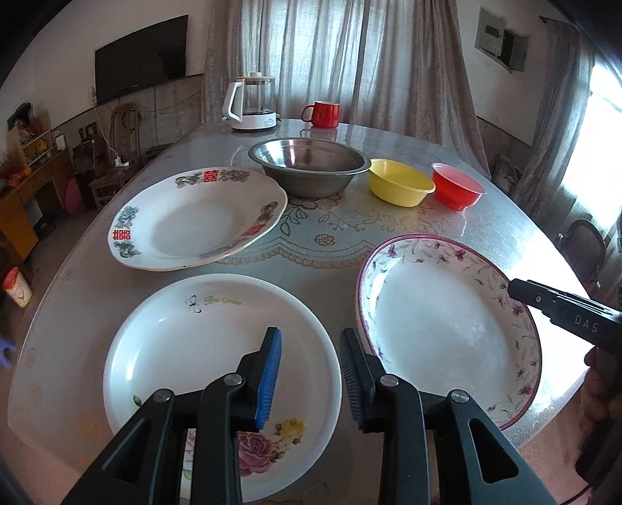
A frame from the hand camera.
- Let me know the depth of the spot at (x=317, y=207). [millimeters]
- Approximately 298 millimeters.
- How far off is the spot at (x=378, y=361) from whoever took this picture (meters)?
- The spot at (x=378, y=361) sits about 0.087 meters away.
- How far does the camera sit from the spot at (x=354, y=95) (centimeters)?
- Maybe 144.4 centimeters.
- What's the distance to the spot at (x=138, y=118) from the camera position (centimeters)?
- That's 135.6 centimeters.
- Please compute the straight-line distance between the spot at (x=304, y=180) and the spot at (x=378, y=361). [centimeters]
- That's roughly 23.7 centimeters.
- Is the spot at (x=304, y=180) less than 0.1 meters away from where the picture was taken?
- nope
